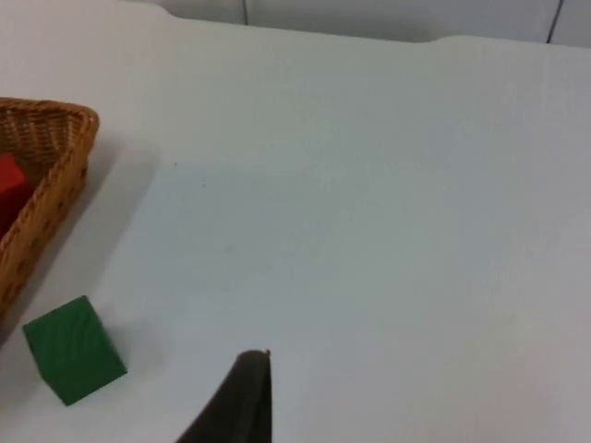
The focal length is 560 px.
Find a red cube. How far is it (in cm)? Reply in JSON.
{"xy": [15, 186], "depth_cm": 49.3}
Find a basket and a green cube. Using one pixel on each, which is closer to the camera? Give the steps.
Basket: pixel (48, 136), depth ≈ 57.9 cm
Green cube: pixel (75, 354), depth ≈ 39.6 cm
Comparison: 39.6 < 57.9
Closer to the camera: green cube
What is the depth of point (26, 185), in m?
0.499
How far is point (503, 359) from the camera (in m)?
0.425
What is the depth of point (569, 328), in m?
0.440
